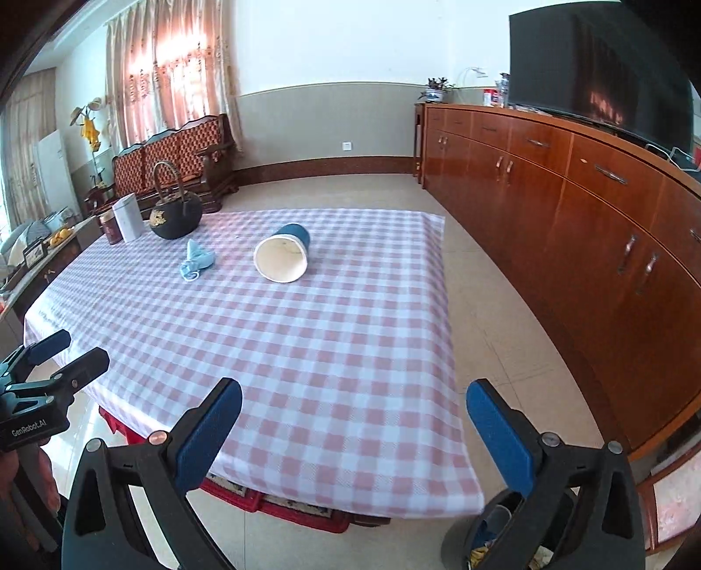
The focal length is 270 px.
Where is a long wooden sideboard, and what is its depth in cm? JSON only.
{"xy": [529, 172], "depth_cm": 81.4}
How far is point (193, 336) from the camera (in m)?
0.293
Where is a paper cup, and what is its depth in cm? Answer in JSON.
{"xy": [281, 256], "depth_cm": 35.1}
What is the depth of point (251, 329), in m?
0.300
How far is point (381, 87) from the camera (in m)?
1.927
